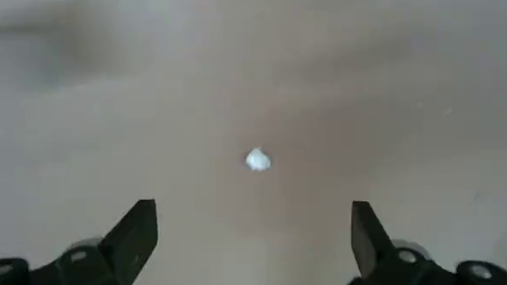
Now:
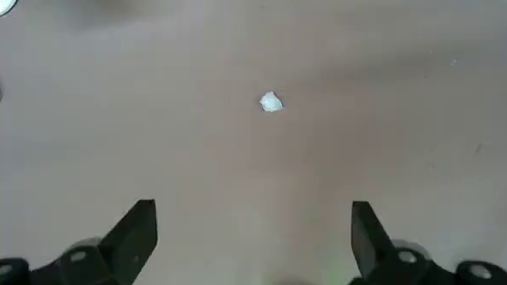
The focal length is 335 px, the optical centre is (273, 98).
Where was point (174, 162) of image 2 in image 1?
hidden
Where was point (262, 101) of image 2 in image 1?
[248, 160]
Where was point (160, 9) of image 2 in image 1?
[131, 67]
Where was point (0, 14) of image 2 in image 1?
out of view
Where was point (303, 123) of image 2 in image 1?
[293, 179]
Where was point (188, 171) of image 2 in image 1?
[170, 234]
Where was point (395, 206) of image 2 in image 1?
hidden
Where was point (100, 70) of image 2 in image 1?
[67, 134]
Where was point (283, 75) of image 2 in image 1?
[269, 132]
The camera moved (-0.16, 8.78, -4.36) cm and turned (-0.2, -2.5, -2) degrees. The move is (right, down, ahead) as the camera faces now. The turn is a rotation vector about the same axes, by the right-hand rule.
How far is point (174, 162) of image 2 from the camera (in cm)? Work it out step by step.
Same point in image 1: hidden, so can't triangulate
Depth ~ 60.4 cm
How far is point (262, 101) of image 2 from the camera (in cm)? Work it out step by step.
Same point in image 1: (248, 160)
Lens distortion: small
With the camera's turn undone = (248, 160) rotated by (0.2, 2.5, 2) degrees = (261, 158)
Shift in y = 158 - 101 = 57 px
Pixels from centre = 158 - 98 = 60 px
Depth = (focal length * move down - pixels from centre * move ahead) / shift = (335 * 8.78 - 60 * (-4.36)) / 57 = (2941.3 - (-261.6)) / 57 = 3202.9 / 57 = 56.2 cm
